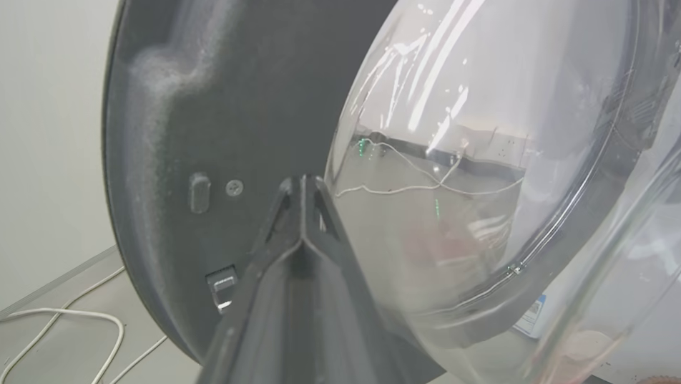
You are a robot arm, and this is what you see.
<question>does the point at (76, 323) exceed 150 cm in distance from the camera
Reply YES or NO.</question>
<answer>NO.</answer>
<question>Looking at this photo, is the point at (16, 32) farther from the camera than the point at (21, 336)? Reply YES or NO.</question>
<answer>NO.</answer>
<question>The point at (129, 352) or the point at (661, 310): which one is farther away from the camera?</question>
<answer>The point at (129, 352).</answer>
<question>depth of the point at (650, 352)
[centimetres]</question>
<answer>Around 50.8 cm.</answer>
